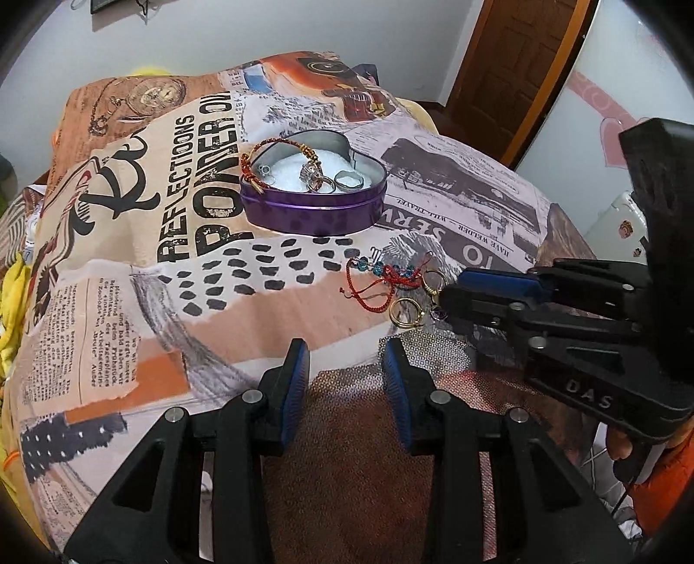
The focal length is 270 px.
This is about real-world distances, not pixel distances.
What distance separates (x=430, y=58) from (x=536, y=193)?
6.228 feet

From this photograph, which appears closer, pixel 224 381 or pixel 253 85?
pixel 224 381

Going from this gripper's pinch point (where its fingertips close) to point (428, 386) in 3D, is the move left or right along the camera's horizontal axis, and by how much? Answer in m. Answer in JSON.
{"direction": "right", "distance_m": 0.028}

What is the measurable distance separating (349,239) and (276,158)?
95mm

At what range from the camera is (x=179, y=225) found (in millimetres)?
156

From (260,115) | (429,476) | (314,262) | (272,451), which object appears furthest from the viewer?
(260,115)

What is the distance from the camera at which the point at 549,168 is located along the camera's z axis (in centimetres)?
83.0

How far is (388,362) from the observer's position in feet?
0.34

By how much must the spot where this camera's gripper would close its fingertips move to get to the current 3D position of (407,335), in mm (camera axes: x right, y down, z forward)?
(33, -4, 12)

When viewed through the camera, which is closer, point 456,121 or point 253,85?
point 253,85

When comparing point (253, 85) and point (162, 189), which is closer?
point (162, 189)

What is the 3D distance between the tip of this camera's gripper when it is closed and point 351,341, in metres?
0.007

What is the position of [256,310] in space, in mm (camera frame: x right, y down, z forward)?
(-48, 16, 133)

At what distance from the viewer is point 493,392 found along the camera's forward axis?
4.71 inches

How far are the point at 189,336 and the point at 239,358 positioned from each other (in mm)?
29

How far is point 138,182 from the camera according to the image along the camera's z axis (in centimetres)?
17.7

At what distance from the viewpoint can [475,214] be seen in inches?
7.87

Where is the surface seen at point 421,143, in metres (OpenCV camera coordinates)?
(0.082, -0.152, 0.263)

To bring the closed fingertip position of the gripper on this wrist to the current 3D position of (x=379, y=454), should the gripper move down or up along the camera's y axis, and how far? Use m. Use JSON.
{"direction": "down", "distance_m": 0.043}

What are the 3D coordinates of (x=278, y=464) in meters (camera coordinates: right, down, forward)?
(-0.027, 0.071, 0.082)

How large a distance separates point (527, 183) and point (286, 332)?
1.078 ft

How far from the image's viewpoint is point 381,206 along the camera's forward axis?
0.612ft

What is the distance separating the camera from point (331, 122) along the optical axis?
297mm

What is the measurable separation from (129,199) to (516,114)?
1.99 meters

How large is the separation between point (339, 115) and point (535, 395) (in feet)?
1.22

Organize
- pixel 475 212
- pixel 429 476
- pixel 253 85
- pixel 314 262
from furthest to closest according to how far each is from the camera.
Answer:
pixel 253 85
pixel 475 212
pixel 314 262
pixel 429 476

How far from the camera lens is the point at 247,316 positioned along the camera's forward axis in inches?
5.07
